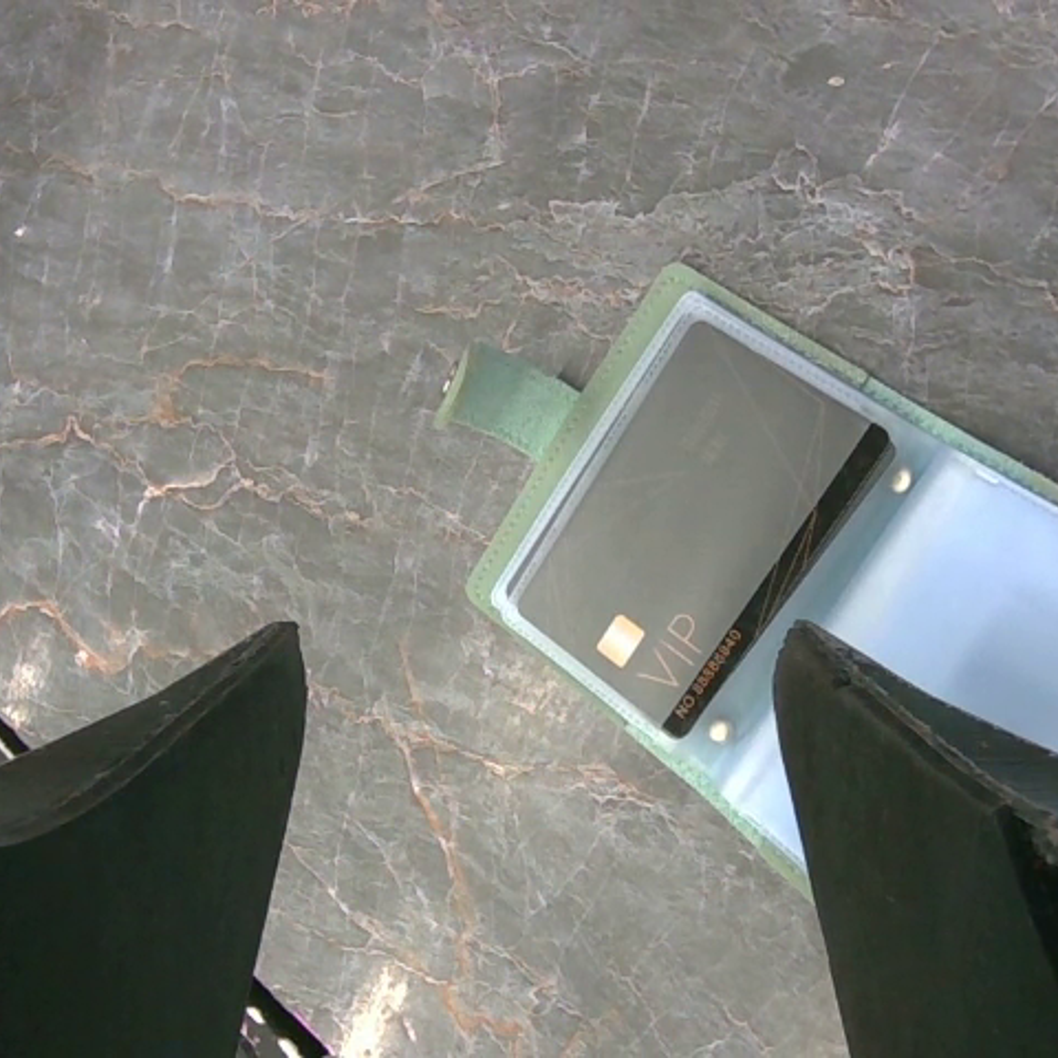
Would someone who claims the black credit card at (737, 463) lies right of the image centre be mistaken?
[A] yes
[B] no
B
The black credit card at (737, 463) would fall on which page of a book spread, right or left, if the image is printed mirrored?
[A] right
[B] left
B
